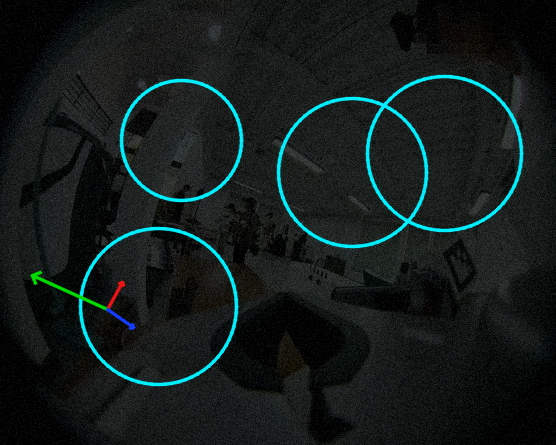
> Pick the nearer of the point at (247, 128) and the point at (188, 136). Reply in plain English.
Between the point at (188, 136) and the point at (247, 128), the nearer to the camera turns out to be the point at (247, 128).
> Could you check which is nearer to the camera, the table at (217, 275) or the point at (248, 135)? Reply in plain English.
Between the table at (217, 275) and the point at (248, 135), the one more in the foreground is the table at (217, 275).
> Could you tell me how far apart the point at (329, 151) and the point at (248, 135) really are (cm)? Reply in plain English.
The vector from the point at (329, 151) to the point at (248, 135) has a length of 168 centimeters.
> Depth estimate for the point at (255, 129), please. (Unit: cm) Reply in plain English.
The point at (255, 129) appears at a camera distance of 215 centimeters.
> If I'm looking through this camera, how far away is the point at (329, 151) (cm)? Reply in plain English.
Judging by eye, the point at (329, 151) is 225 centimeters from the camera.
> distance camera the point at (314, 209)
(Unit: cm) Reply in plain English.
The point at (314, 209) lies at roughly 526 centimeters from the camera.
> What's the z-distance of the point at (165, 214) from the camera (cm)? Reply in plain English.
Seen from the camera, the point at (165, 214) lies at a depth of 151 centimeters.
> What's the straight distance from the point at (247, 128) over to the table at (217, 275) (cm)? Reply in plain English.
The point at (247, 128) and the table at (217, 275) sit about 264 centimeters from each other.
